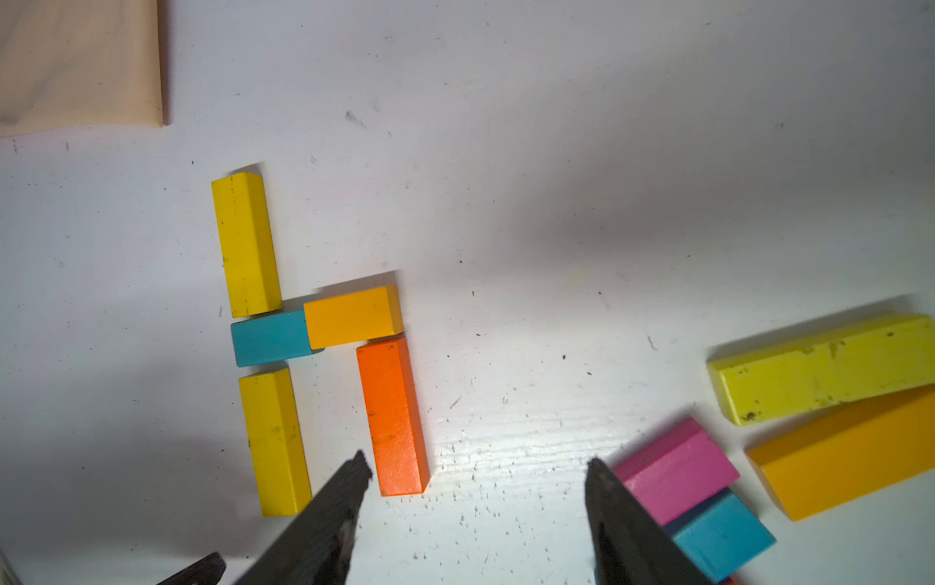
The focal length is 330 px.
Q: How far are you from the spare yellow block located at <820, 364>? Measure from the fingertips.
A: My estimate: 18.4 cm.
